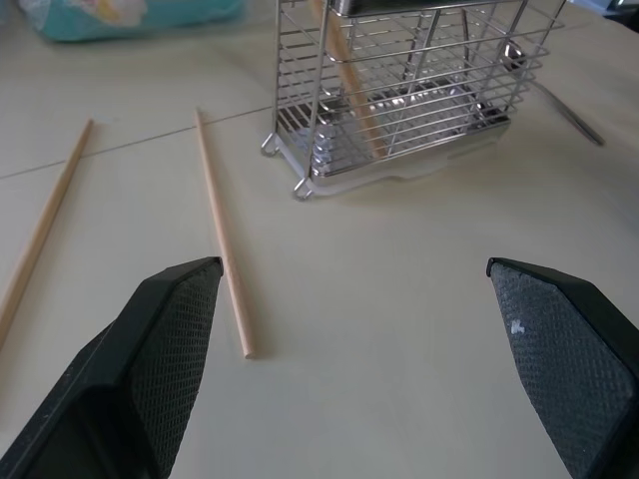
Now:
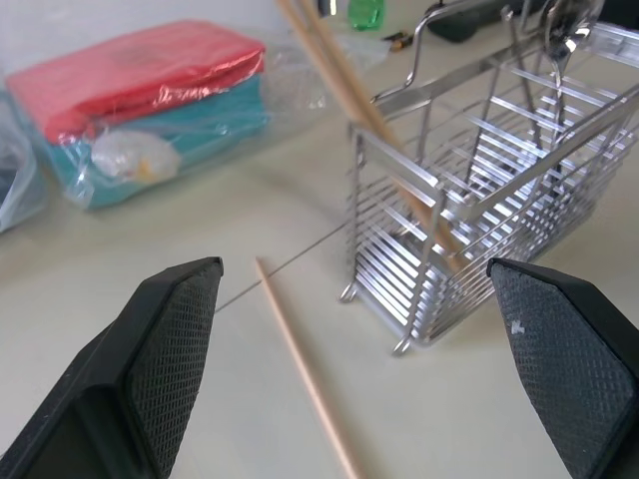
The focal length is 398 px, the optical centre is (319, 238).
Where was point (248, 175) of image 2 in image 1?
[211, 49]
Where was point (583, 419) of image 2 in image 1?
on the gripper
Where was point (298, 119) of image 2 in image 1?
[272, 14]
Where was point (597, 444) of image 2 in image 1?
on the gripper
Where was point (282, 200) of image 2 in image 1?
[236, 73]
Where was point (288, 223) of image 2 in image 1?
[236, 90]
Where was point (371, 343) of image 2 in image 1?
[279, 186]
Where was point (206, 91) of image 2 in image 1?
out of view
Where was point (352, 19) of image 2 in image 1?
out of view
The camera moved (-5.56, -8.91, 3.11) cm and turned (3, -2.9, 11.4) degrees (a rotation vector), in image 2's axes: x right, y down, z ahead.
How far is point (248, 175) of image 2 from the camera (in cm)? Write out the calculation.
Same point in image 1: (211, 49)
Lens distortion: small
With the camera's turn undone = (211, 49) rotated by (-3, 2.9, -11.4) degrees = (203, 98)
Parallax in y = 98 - 175 = -77 px
Pixels from centre = 98 - 238 = -140 px
Depth = (focal length * move down - pixels from centre * move ahead) / parallax = (398 * (-8.91) - (-140) * 3.11) / (-77) = (-3546.18 - (-435.4)) / (-77) = -3110.78 / (-77) = 40.4 cm
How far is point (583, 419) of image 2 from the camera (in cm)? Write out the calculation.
Same point in image 1: it moves with the camera, so can't triangulate
Estimated depth ≈ 6.7 cm
